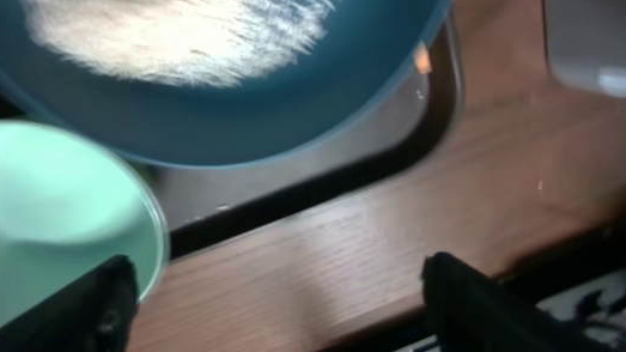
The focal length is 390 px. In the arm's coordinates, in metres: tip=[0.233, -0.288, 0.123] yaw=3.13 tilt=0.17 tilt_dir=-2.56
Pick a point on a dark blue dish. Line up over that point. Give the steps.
Dark blue dish: at (171, 126)
Going straight down, the gripper lands at: (245, 131)
Gap right in the picture ≈ -0.035 m
Gap up in the picture ≈ 0.005 m
Picture right, in the arm's axes = (cos(yaw), sin(yaw)) = (cos(3.13), sin(3.13)) = (-1.000, 0.012)
Picture up, in the arm's axes = (-sin(yaw), cos(yaw)) = (-0.012, -1.000)
Move = gap right × picture right + gap up × picture up = -0.035 × (-1.000, 0.012) + 0.005 × (-0.012, -1.000) = (0.035, -0.005) m
Goal = tip + move = (0.233, -0.288) + (0.035, -0.005) = (0.268, -0.293) m
Distance to move = √(0.035² + (-0.005)²) = 0.035 m
Lined up before the move (within 0.02 m)? 0.035 ≥ 0.02, so no
